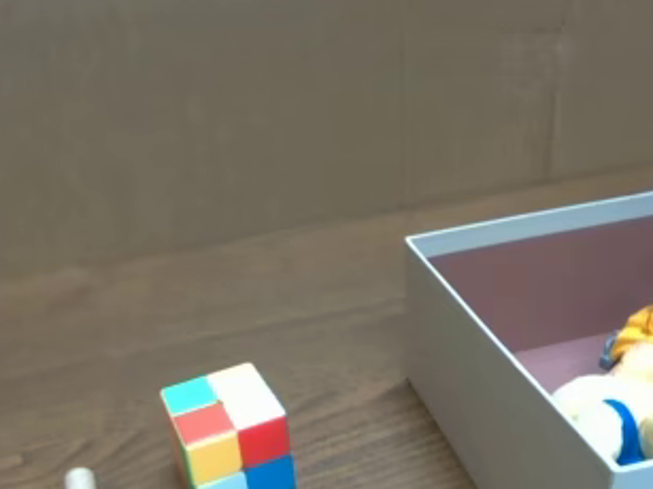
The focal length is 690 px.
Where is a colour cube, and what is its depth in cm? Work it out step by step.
Location: (230, 428)
Opposite edges: (179, 457), (286, 421)
Size in the image = √((286 − 179)² + (457 − 421)²) = 113 px
True size ≈ 5.1 cm
Depth = focal length × true size ÷ size in the image = 690 × 5.1 ÷ 113 = 31.1 cm
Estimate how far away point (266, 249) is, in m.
0.591
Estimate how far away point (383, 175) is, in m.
0.616
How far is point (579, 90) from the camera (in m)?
0.617
